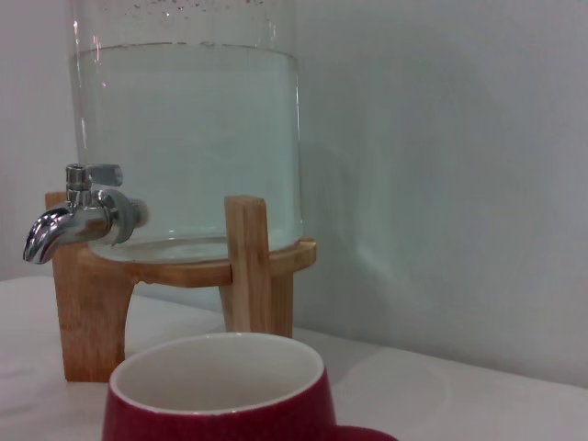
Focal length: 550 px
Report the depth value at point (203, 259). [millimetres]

346 mm

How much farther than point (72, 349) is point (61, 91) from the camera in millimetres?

288 mm

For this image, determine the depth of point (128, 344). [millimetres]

519 mm

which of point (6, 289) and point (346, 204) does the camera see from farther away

Point (6, 289)

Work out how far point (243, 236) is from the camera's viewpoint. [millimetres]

314 mm

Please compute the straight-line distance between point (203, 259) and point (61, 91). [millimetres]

485 mm

